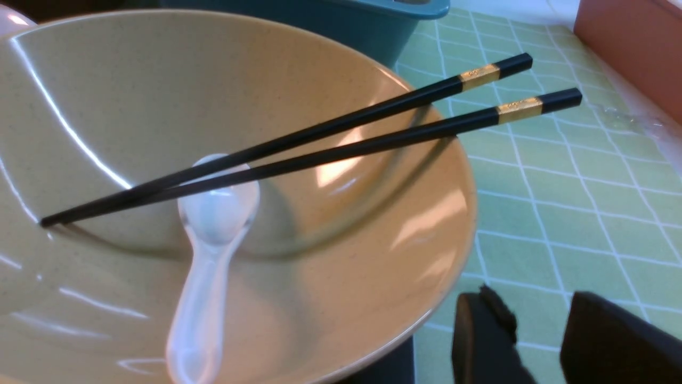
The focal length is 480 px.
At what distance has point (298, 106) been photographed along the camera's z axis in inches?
10.82

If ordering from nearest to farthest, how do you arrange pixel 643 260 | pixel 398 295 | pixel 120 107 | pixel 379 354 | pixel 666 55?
pixel 379 354, pixel 398 295, pixel 120 107, pixel 643 260, pixel 666 55

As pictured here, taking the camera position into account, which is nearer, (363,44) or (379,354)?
(379,354)

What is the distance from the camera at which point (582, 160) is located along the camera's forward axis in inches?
15.20

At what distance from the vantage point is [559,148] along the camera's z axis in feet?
1.294

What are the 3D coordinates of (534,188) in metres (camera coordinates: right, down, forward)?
(0.133, -0.009, 0.353)

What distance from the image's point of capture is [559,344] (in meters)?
0.259

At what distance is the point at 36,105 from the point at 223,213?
10.3 cm

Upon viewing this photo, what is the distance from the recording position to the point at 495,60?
0.492 meters

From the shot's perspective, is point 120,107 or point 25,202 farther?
point 120,107

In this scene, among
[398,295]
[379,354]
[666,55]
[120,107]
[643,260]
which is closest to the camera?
[379,354]

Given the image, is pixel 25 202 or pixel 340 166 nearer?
pixel 25 202

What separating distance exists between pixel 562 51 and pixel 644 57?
0.267 feet

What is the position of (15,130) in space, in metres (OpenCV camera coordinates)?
(-0.158, -0.033, 0.228)

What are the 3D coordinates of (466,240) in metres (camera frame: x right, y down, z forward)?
(0.045, 0.016, 0.189)

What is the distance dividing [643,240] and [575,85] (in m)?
0.212

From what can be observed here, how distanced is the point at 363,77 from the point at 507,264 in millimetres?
142

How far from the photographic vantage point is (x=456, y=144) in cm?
22.3

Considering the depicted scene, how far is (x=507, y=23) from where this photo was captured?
0.572m

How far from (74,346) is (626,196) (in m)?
0.362

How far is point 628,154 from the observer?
0.403 m

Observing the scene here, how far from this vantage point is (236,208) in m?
0.258

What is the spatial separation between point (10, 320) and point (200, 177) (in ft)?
0.324
